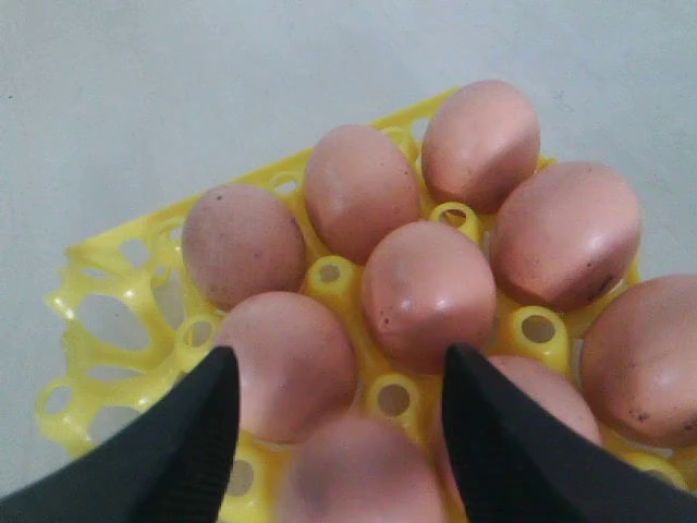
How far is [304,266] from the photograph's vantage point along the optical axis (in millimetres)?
192

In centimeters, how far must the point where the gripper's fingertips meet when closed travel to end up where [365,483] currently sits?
2.5

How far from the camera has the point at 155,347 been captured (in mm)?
222

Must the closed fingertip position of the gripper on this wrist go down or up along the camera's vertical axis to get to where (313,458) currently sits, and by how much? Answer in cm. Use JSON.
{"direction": "down", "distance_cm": 2.3}

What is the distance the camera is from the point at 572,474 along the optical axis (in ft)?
0.231

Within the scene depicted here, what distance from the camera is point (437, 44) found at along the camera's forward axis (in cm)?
33.1

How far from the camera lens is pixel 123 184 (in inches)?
11.79

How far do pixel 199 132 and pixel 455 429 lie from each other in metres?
0.254

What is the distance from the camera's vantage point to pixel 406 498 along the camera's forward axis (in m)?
0.124

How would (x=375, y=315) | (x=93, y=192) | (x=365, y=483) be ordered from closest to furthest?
(x=365, y=483)
(x=375, y=315)
(x=93, y=192)

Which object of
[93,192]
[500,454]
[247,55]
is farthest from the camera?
[247,55]

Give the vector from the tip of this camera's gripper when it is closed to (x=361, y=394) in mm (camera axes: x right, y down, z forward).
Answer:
(5, 15, 41)

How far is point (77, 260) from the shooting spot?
0.223 metres

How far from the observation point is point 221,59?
355mm

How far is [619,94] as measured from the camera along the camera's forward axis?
283 millimetres

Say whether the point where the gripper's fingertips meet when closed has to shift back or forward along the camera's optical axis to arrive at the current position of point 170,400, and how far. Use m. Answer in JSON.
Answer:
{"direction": "back", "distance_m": 0.029}

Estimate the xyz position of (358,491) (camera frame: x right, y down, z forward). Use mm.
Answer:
(3, 58, 124)

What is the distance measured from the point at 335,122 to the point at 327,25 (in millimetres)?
95

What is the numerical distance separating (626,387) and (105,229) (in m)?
0.247

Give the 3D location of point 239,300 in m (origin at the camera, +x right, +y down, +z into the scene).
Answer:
(-0.036, 0.020, 0.179)

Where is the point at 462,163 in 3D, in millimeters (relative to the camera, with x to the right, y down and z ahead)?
(41, -27, 191)

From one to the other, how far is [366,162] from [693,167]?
16.7 centimetres

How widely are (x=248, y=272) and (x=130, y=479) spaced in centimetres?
10.8

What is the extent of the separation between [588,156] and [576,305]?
0.117m

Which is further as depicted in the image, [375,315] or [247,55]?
[247,55]

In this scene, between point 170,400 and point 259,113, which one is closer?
point 170,400

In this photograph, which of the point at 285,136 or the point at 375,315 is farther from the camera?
the point at 285,136
